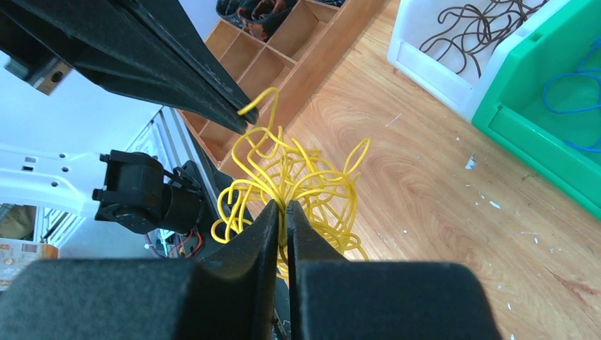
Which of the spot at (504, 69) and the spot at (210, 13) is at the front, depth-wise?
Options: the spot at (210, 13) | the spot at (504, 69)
the spot at (504, 69)

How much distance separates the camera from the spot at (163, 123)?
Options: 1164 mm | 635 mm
635 mm

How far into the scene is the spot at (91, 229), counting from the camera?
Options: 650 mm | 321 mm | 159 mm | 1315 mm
650 mm

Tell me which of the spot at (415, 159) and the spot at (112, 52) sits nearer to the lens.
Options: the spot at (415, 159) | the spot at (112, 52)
the spot at (112, 52)

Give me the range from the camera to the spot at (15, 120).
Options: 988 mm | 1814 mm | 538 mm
538 mm

